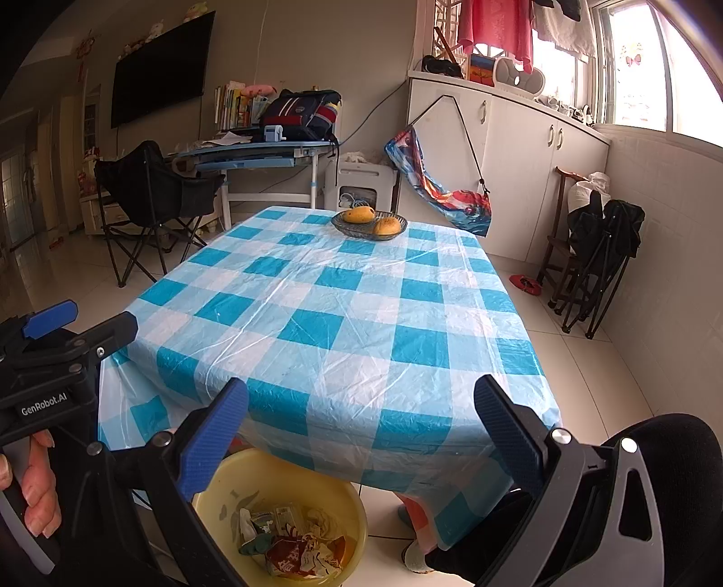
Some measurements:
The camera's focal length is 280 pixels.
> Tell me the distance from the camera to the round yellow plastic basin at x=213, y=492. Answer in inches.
Roughly 10.3 inches from the viewpoint.
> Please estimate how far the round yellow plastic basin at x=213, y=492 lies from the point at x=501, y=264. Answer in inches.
The distance is about 62.9 inches.
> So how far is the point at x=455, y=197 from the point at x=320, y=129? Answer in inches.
About 28.0 inches apart.
